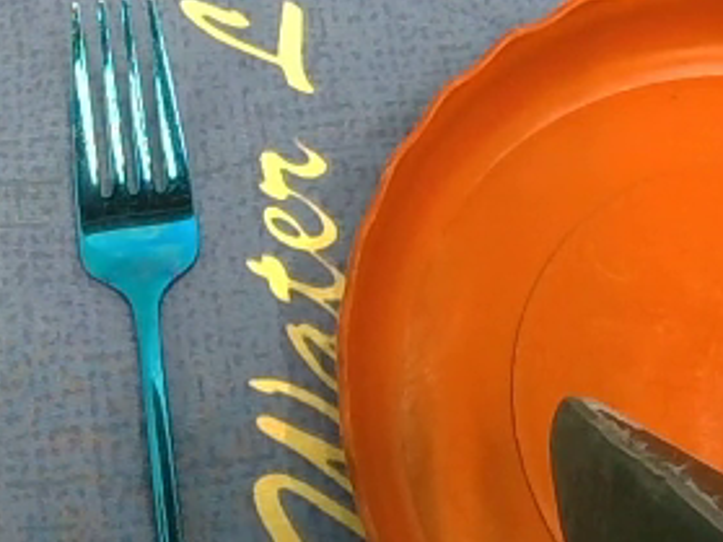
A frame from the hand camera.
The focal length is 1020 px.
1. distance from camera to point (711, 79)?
22.1 cm.
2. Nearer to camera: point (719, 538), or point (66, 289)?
Point (719, 538).
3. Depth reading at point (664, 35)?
21.8 cm.
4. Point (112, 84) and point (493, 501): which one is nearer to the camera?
Point (493, 501).
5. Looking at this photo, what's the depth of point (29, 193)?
19.7 cm.
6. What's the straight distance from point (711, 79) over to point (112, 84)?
12.5 cm.
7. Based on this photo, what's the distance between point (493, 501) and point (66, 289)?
8.8 cm.
